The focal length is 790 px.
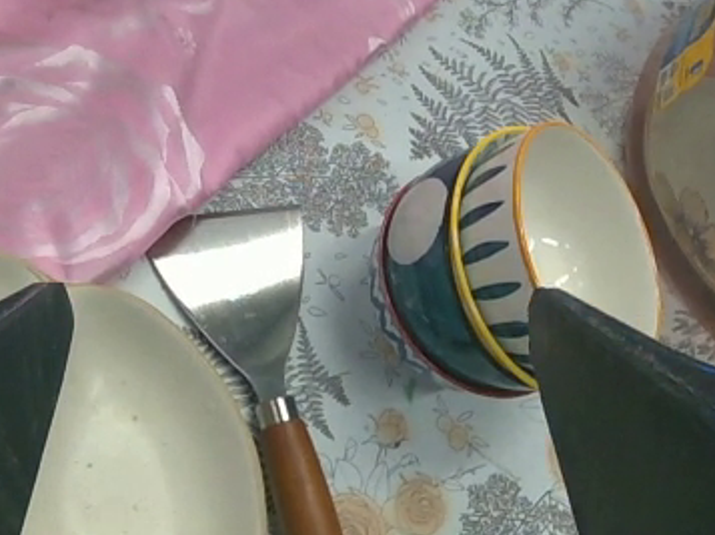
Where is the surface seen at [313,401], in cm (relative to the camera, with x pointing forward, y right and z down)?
(38.5, -2.2, 6.4)

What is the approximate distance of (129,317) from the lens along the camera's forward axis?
0.315 metres

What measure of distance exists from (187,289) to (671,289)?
324 millimetres

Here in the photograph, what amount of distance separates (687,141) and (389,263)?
0.795ft

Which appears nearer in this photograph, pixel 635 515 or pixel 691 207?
pixel 635 515

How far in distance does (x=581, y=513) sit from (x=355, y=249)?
304 mm

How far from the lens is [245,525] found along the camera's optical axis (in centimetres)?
31.7

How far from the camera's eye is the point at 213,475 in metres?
0.323

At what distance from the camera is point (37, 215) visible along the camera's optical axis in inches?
13.17

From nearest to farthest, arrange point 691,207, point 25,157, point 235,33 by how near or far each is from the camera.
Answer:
point 25,157, point 235,33, point 691,207

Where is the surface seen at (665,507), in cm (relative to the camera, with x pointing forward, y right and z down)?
(9.9, 3.7, 2.9)

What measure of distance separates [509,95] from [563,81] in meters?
0.055

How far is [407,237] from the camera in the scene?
34.7cm

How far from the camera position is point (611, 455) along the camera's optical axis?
4.53 inches

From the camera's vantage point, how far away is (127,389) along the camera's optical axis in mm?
319

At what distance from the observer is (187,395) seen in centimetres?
32.4

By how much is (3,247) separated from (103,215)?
44 mm

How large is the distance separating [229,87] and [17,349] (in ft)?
1.001

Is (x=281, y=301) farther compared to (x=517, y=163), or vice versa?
(x=281, y=301)

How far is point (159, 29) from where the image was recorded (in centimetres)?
39.2

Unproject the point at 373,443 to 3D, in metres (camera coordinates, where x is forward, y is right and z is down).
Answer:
(0.393, 0.007, 0.086)

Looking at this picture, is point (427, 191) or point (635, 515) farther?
point (427, 191)

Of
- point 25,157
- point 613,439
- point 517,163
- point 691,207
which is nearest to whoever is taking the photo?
point 613,439
